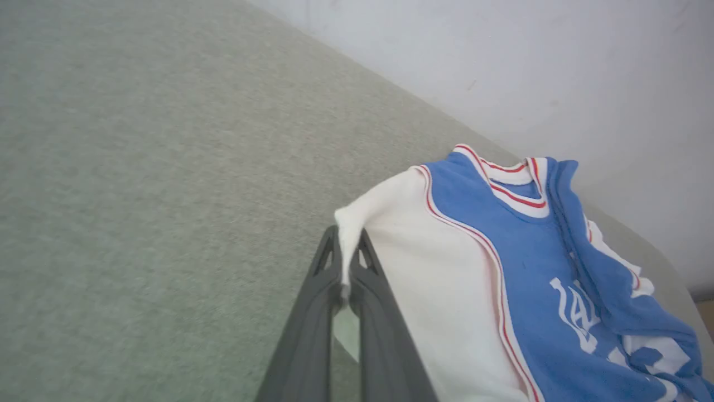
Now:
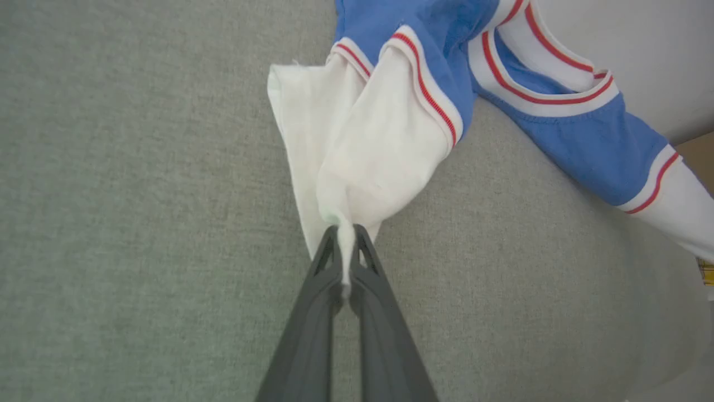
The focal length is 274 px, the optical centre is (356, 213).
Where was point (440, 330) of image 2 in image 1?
out of view
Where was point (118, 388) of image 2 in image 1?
out of view
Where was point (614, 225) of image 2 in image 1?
out of view
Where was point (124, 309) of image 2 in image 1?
out of view
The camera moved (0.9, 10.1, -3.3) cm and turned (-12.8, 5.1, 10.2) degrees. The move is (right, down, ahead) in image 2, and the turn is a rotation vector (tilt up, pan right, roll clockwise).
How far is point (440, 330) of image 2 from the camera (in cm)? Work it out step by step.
Same point in image 1: out of view, so can't triangulate
Depth by eye ≈ 17.1 cm
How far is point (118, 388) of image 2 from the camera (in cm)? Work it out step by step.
Same point in image 1: out of view, so can't triangulate
Depth by eye ≈ 10.5 cm
